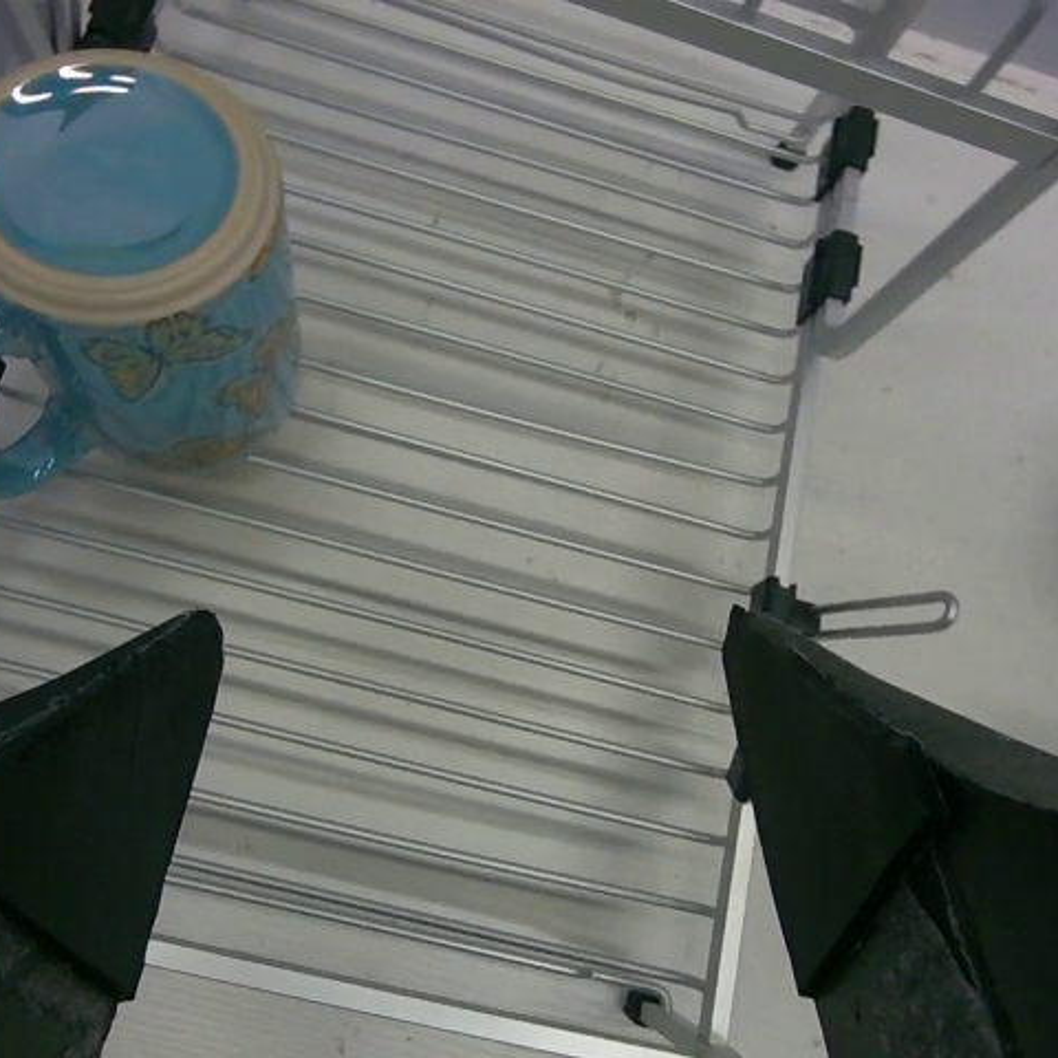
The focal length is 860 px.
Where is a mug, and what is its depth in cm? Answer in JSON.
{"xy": [109, 188], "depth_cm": 21.3}
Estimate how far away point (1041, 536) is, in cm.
41.4
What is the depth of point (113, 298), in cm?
20.7
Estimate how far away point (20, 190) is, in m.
0.208
